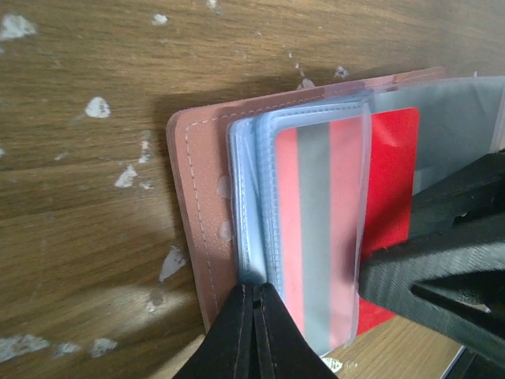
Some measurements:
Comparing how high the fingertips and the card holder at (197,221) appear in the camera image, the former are lower.
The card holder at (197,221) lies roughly 0.034 m from the fingertips.
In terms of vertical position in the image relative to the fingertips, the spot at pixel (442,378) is further down.
